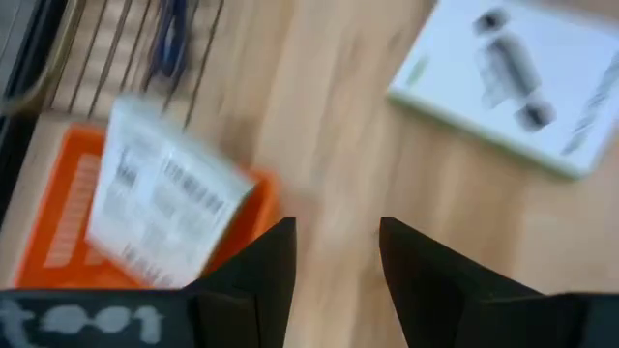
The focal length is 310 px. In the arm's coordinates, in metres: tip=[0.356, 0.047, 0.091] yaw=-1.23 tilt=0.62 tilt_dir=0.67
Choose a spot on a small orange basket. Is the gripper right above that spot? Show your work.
Small orange basket: pixel (68, 227)
Where the gripper would land: (362, 241)
Offset right in the image ≈ -0.191 m
Offset up in the image ≈ 0.008 m
Image right, in the arm's axes = (cos(yaw), sin(yaw)) = (cos(-1.23), sin(-1.23)) = (0.334, -0.942)
Image up, in the arm's axes = (-sin(yaw), cos(yaw)) = (0.942, 0.334)
Move = offset right × image right + offset up × image up = -0.191 × (0.334, -0.942) + 0.008 × (0.942, 0.334) = (-0.056, 0.183) m
Goal = tip + move = (0.356, 0.047) + (-0.056, 0.183) = (0.300, 0.230) m
Length of the move = √((-0.056)² + 0.183²) = 0.191 m
Lined up (within 0.02 m)? 0.191 ≥ 0.02, so no
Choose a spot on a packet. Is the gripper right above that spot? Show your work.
Packet: pixel (517, 77)
Where the gripper would land: (362, 241)
Offset right in the image ≈ 0.091 m
Offset up in the image ≈ 0.087 m
Image right, in the arm's axes = (cos(yaw), sin(yaw)) = (cos(-1.23), sin(-1.23)) = (0.334, -0.942)
Image up, in the arm's axes = (-sin(yaw), cos(yaw)) = (0.942, 0.334)
Move = offset right × image right + offset up × image up = 0.091 × (0.334, -0.942) + 0.087 × (0.942, 0.334) = (0.112, -0.057) m
Goal = tip + move = (0.356, 0.047) + (0.112, -0.057) = (0.468, -0.010) m
Length of the move = √(0.112² + (-0.057)²) = 0.126 m
Lined up (within 0.02 m)? 0.126 ≥ 0.02, so no
